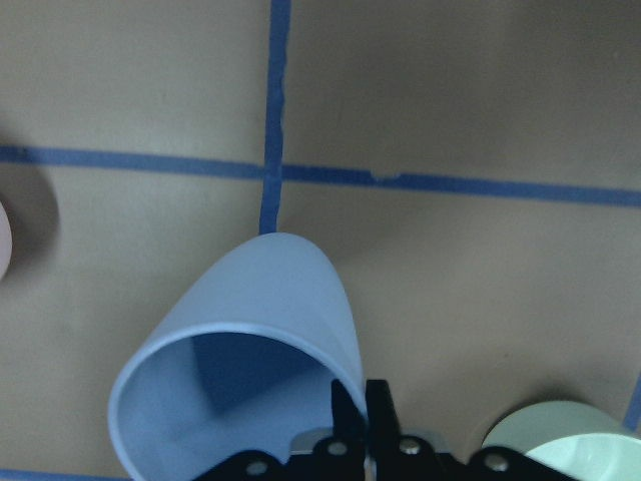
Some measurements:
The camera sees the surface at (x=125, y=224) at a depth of 27 cm.
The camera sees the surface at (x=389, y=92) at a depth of 24 cm.
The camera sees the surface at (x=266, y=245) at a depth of 23 cm.
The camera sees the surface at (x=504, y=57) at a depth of 23 cm.
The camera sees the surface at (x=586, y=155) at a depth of 25 cm.
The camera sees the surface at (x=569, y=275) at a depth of 27 cm.
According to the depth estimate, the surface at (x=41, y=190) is 26 cm from the camera.
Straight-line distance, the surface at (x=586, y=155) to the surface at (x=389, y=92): 11 cm.
